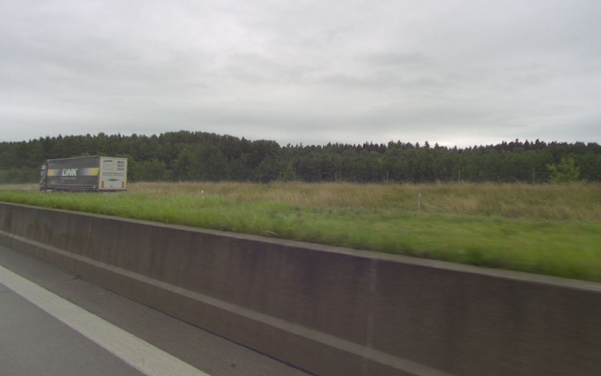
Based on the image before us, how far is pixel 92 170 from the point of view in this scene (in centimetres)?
3644

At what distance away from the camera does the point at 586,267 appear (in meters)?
2.32

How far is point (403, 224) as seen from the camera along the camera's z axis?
4.87 m

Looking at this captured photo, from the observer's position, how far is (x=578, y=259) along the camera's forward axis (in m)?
2.54

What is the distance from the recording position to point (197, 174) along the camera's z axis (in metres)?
66.4

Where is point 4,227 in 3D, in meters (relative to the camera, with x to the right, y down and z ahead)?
(-6.64, 0.86, 9.14)

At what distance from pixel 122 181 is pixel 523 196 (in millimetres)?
30837

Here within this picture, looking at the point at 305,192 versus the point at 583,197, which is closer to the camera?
the point at 583,197

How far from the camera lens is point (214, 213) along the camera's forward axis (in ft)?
22.7

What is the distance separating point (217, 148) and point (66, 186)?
28.6 metres

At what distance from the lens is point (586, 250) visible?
3018mm

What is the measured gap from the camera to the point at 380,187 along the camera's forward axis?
32.9 m

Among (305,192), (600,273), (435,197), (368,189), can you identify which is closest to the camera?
(600,273)

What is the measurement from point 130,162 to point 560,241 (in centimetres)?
3656

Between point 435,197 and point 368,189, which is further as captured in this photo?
point 368,189

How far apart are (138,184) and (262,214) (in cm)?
3298

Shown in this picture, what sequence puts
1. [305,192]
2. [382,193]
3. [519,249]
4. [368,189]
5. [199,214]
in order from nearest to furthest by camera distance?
[519,249] → [199,214] → [382,193] → [368,189] → [305,192]

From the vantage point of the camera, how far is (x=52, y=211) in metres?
7.47

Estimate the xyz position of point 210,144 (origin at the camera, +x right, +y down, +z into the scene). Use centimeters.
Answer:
(-1490, -694, 6654)

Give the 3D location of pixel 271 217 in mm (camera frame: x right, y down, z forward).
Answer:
(-453, 439, 6345)

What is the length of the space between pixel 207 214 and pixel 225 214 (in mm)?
451

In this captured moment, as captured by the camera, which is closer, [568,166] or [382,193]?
[382,193]

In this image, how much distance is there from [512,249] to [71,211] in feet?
22.8
